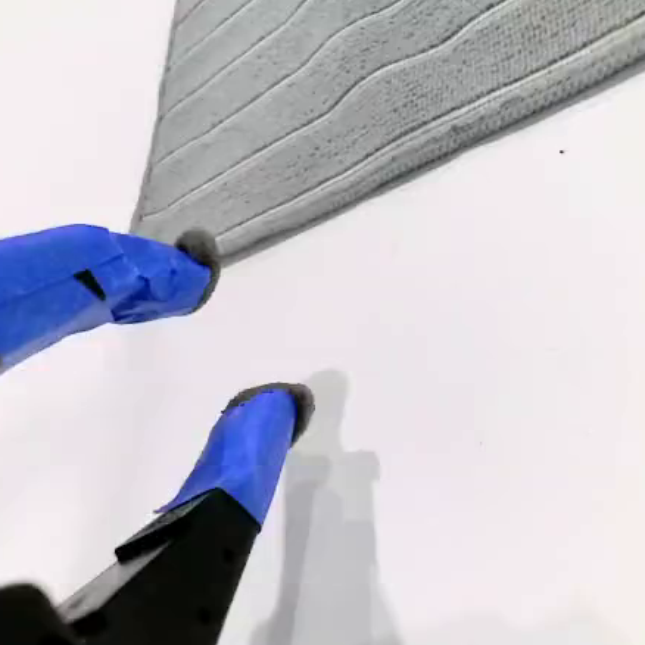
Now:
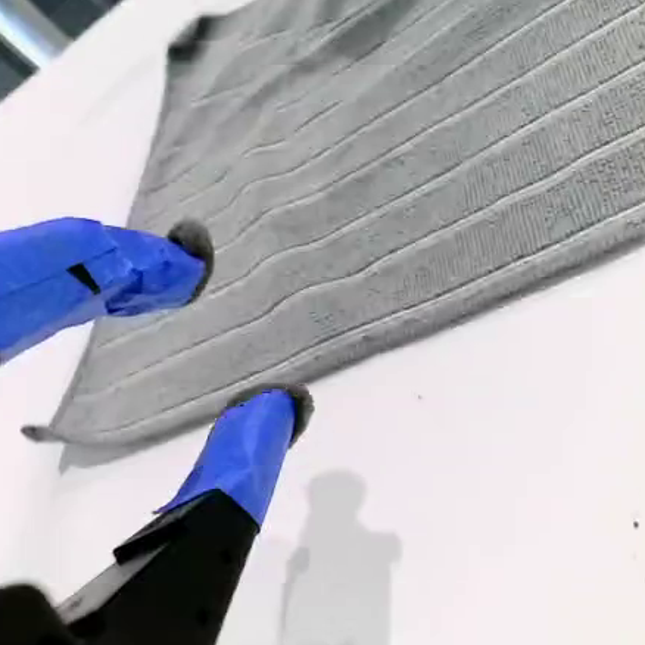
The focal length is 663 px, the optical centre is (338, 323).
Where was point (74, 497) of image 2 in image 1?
[144, 326]
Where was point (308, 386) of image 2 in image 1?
[387, 190]
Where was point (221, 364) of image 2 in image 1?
[285, 173]
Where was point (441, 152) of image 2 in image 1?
out of view
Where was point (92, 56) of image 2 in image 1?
out of view
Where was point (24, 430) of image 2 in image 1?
hidden
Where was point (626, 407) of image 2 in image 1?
out of view
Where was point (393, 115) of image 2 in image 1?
out of view
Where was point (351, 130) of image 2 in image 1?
out of view
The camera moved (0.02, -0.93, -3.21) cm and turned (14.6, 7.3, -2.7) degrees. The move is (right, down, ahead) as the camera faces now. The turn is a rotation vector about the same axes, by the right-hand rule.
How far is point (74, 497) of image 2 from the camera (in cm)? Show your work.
In image 1: (144, 326)
Lens distortion: small
Without the rotation = (144, 326) rotated by (-14.6, -7.3, 2.7) degrees = (35, 491)
Parallax in x = 35 - 74 = -39 px
Pixels from centre = 35 - 338 = -303 px
Depth = (focal length * move right - pixels from centre * move ahead) / parallax = (663 * 0.02 - (-303) * (-3.21)) / (-39) = (13.26 - 972.63) / (-39) = -959.37 / (-39) = 24.6 cm
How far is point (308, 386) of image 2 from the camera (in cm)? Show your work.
In image 1: (387, 190)
Lens distortion: small
Without the rotation = (387, 190) rotated by (-14.6, -7.3, 2.7) degrees = (304, 361)
Parallax in y = 361 - 386 = -25 px
Pixels from centre = 361 - 323 = 38 px
Depth = (focal length * move down - pixels from centre * move ahead) / parallax = (663 * (-0.93) - 38 * (-3.21)) / (-25) = (-616.59 - (-121.98)) / (-25) = -494.61 / (-25) = 19.8 cm
